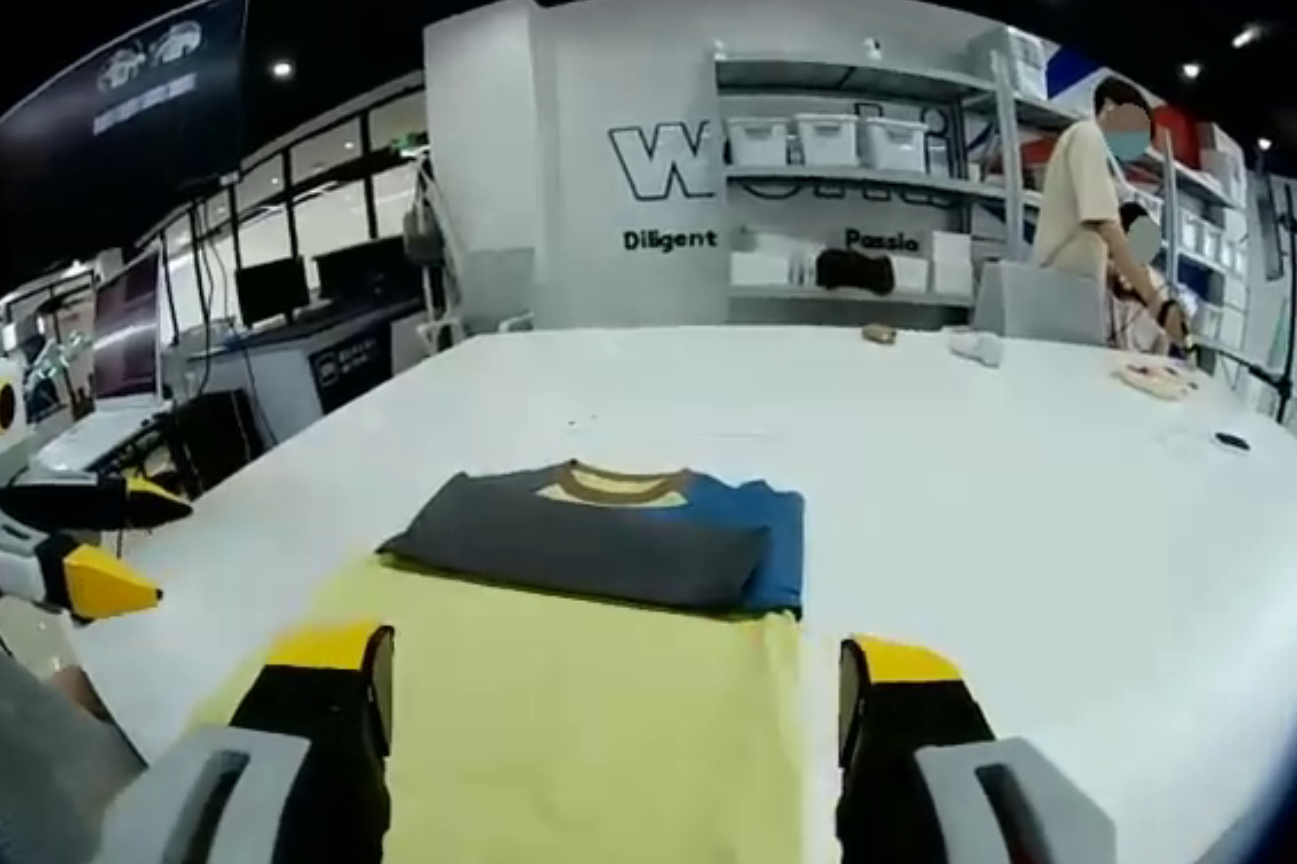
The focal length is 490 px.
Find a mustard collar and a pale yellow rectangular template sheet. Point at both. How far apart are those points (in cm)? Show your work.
Mustard collar: at (617, 498), depth ~ 43.9 cm
Pale yellow rectangular template sheet: at (580, 764), depth ~ 20.2 cm
Difference across the image ~ 10.8 cm
Depth difference = 43.9 - 20.2 = 23.7 cm
Distance = sqrt(difference across the image**2 + depth difference**2) = sqrt(10.8**2 + 23.7**2) = 26.0 cm
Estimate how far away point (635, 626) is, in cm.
29.2
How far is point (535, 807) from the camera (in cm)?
17.8
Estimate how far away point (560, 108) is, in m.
2.414
